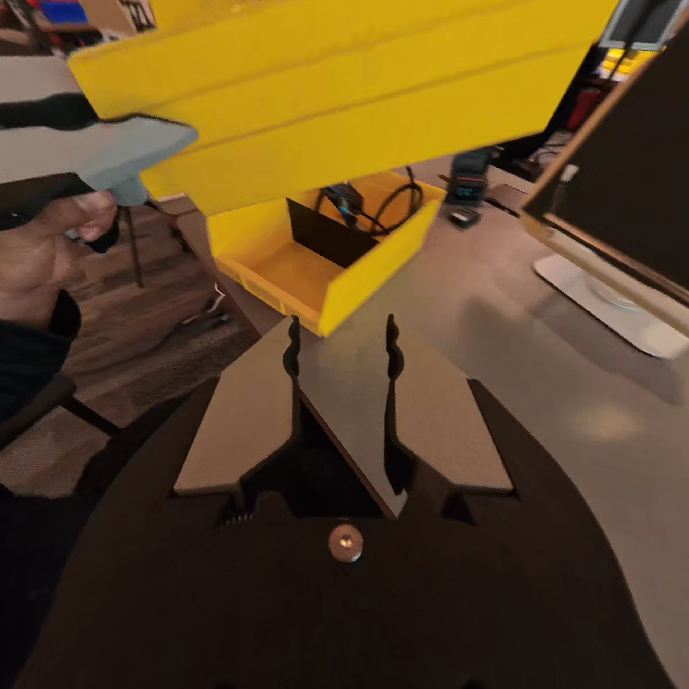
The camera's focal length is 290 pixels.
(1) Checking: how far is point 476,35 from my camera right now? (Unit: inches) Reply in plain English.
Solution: The camera is separated from point 476,35 by 5.9 inches.
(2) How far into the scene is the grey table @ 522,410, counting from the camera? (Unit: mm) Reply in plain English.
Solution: Looking through the camera, the grey table @ 522,410 is about 341 millimetres away.
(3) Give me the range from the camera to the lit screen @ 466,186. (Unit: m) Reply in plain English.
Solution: The lit screen @ 466,186 is at a depth of 0.593 metres.
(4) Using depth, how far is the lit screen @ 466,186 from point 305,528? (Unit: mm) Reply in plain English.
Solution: The actual distance between the lit screen @ 466,186 and point 305,528 is close to 697 millimetres.
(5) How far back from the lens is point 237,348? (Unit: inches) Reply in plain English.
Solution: Point 237,348 lies at roughly 50.9 inches from the camera.
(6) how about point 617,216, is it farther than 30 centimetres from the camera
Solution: yes
